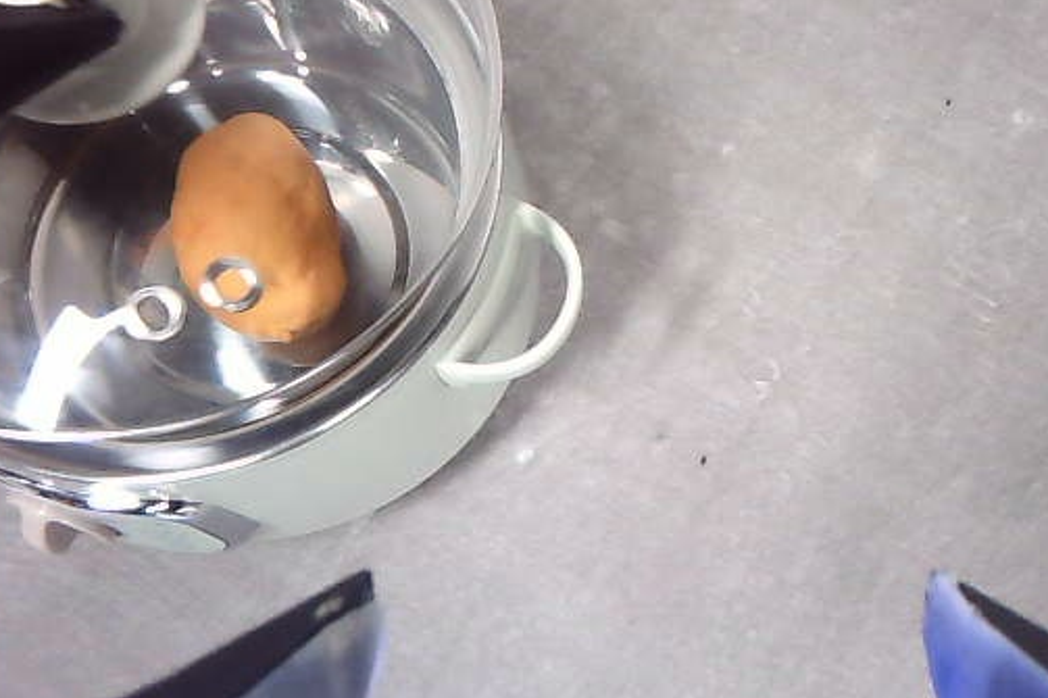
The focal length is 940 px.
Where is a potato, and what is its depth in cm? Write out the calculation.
Pixel: (257, 228)
Edge pixels: (222, 124), (287, 339)
Apparent size = √((287 − 222)² + (339 − 124)²) = 225 px
True size ≈ 8.9 cm
Depth = focal length × true size / apparent size = 940 × 8.9 / 225 = 37.2 cm
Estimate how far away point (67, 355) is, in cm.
39.7
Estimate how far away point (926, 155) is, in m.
0.499
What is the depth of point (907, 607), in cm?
44.0
